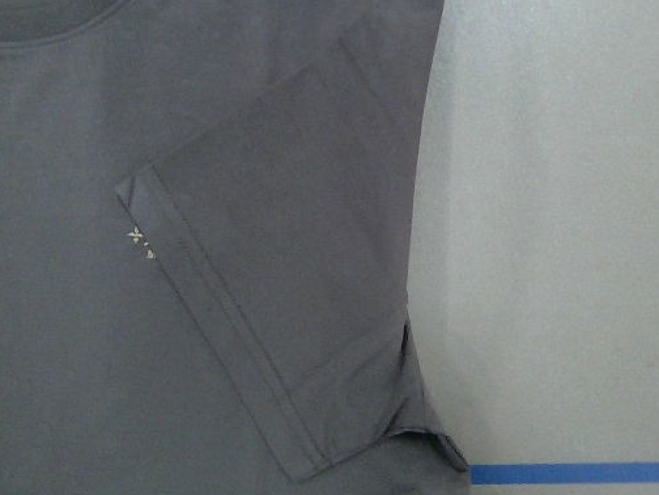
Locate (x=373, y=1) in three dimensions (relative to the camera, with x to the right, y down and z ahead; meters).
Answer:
(0.021, -0.120, 0.292)

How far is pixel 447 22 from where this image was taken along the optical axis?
0.951 ft

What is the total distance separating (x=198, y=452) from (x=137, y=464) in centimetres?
3.2

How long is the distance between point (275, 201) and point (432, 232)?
79 mm

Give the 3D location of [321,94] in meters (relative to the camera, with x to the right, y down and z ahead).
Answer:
(-0.004, -0.075, 0.297)

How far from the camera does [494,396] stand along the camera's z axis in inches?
11.51

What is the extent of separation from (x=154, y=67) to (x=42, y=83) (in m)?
0.06

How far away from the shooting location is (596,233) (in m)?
0.28

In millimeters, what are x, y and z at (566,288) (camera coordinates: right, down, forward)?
(114, 20, 286)

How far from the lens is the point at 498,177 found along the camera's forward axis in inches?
11.37

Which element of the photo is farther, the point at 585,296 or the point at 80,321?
the point at 80,321

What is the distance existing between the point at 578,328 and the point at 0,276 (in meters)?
0.29

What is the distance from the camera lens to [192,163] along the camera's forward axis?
0.31m

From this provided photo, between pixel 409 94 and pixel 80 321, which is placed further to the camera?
pixel 80 321

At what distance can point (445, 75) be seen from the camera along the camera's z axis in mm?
291

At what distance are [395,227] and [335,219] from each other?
3.0 cm

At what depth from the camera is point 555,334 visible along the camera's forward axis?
288 millimetres

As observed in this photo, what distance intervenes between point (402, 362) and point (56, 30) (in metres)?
0.24

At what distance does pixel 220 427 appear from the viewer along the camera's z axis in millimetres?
308

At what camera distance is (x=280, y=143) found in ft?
0.98
